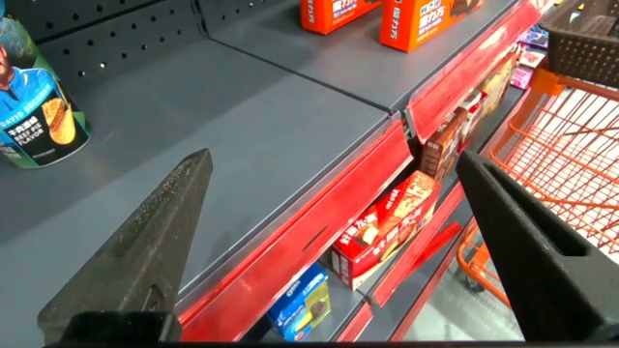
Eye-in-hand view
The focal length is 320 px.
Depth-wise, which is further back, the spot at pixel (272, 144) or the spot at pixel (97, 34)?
the spot at pixel (97, 34)
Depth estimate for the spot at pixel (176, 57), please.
345 mm
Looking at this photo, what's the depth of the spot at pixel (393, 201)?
565 mm
